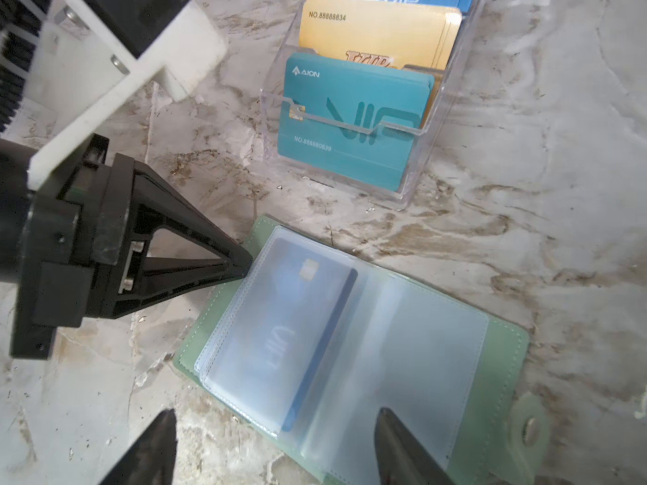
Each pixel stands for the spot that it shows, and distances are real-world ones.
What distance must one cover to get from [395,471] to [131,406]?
0.539 ft

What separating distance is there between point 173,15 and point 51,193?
72mm

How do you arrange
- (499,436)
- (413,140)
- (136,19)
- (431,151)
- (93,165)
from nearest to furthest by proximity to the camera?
(136,19) → (93,165) → (499,436) → (413,140) → (431,151)

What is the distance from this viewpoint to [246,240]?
0.204 metres

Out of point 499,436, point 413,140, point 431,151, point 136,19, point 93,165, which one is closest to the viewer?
point 136,19

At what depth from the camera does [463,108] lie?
0.226 metres

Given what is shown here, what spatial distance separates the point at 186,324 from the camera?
0.613ft

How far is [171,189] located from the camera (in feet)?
0.508

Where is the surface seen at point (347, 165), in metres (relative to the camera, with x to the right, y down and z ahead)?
(0.013, -0.045, 0.201)

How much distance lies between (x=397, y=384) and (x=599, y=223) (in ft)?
0.437

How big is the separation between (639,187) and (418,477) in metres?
0.203

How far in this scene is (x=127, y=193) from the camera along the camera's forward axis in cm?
11.6

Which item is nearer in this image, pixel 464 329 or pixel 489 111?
pixel 464 329

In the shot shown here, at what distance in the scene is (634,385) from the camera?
0.158 m

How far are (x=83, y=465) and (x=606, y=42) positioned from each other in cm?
40.5

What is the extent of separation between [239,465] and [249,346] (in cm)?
5.6

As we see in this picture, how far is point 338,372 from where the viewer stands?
0.159 metres

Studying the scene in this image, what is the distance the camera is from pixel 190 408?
0.167 meters

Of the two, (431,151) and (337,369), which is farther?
(431,151)

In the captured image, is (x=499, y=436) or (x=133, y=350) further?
(x=133, y=350)

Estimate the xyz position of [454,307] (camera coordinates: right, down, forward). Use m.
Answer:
(0.064, 0.031, 0.169)

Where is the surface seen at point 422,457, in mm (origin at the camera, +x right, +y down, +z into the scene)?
(22, 47, 76)

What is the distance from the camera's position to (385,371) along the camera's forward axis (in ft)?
0.522
